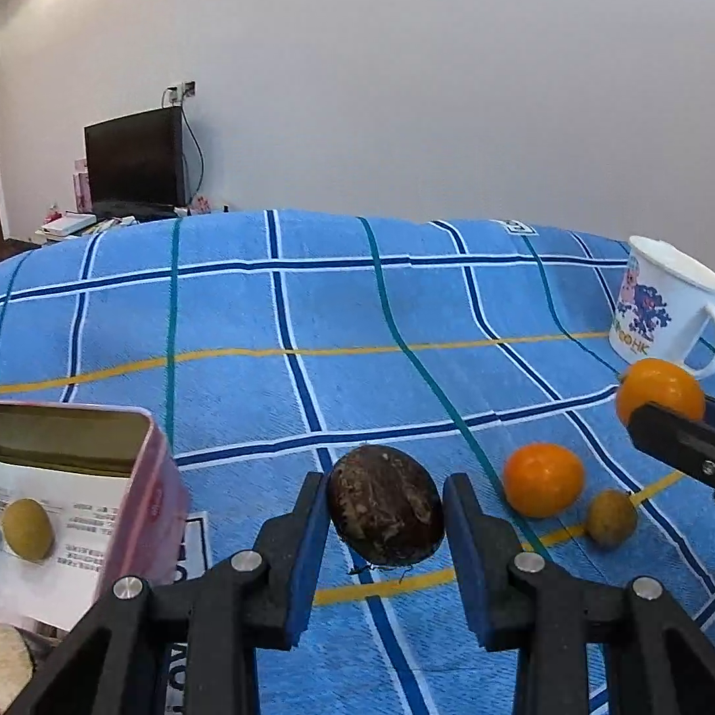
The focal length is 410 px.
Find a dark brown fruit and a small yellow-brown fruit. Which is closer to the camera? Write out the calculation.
Dark brown fruit: pixel (384, 504), depth ≈ 10.4 cm
Small yellow-brown fruit: pixel (610, 522), depth ≈ 15.3 cm
Depths: 10.4 < 15.3
Answer: dark brown fruit
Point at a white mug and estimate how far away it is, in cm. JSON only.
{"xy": [669, 296], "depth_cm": 24.7}
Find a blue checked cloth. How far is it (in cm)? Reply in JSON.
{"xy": [278, 341], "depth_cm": 26.0}
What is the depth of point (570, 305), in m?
0.341
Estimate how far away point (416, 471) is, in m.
0.115
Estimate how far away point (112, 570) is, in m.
0.089
